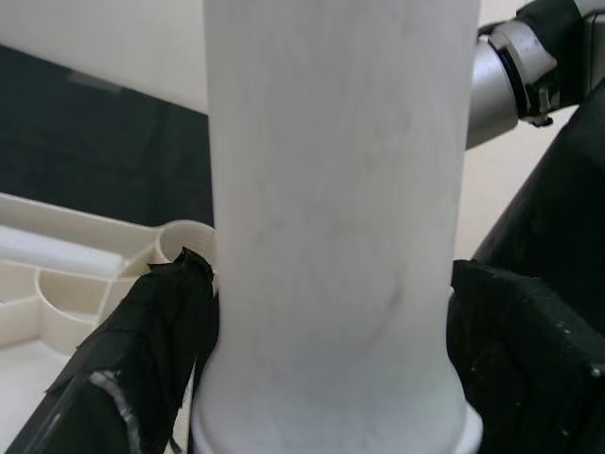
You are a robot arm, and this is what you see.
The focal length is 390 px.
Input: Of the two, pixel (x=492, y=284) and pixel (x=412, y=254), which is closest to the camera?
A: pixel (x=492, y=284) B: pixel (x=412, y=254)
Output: B
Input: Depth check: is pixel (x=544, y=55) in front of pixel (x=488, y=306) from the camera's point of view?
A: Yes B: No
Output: B
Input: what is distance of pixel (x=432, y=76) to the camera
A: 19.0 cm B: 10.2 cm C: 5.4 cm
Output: C
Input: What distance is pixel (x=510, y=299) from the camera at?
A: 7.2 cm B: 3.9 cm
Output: A
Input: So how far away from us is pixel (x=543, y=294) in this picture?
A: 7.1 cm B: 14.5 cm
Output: A
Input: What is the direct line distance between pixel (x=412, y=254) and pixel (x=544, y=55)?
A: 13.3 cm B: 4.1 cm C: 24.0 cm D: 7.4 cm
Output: C
